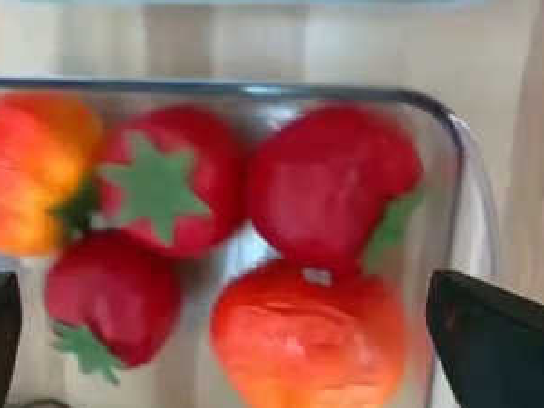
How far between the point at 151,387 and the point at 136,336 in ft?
0.283

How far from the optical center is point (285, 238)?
0.728ft

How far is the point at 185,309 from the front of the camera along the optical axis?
12.36 inches

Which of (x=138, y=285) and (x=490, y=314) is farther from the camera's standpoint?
(x=138, y=285)

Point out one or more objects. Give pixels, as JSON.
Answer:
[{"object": "clear bin", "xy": [452, 178]}]

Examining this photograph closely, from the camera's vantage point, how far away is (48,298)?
0.268m

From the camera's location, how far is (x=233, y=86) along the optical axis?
275mm

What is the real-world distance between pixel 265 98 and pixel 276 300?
0.093 metres

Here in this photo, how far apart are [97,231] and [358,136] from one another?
5.24 inches

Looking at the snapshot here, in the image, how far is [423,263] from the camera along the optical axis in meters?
0.278

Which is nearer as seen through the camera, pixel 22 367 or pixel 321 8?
pixel 321 8

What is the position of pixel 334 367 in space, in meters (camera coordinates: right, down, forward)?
(0.024, 0.065, 0.242)

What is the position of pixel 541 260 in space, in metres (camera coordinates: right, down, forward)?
(0.110, 0.023, 0.266)

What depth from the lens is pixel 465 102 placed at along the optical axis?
257 millimetres

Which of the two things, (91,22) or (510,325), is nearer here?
(510,325)

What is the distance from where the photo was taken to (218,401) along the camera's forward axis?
1.074 feet

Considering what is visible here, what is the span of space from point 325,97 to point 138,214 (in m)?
0.099

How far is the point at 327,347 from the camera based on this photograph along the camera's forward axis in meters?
0.238
